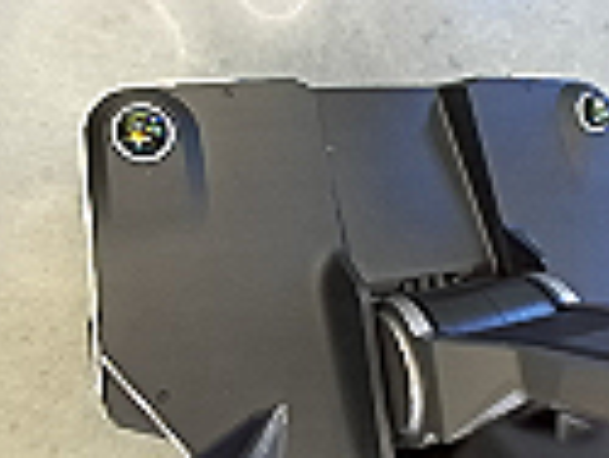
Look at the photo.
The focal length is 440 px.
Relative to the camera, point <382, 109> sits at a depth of 0.54 metres.
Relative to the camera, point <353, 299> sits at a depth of 0.40 metres.
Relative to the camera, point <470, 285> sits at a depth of 0.40 metres.
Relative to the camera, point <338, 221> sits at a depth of 0.44 metres.
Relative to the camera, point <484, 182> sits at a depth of 0.50 metres.
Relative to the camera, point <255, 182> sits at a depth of 0.44 metres.
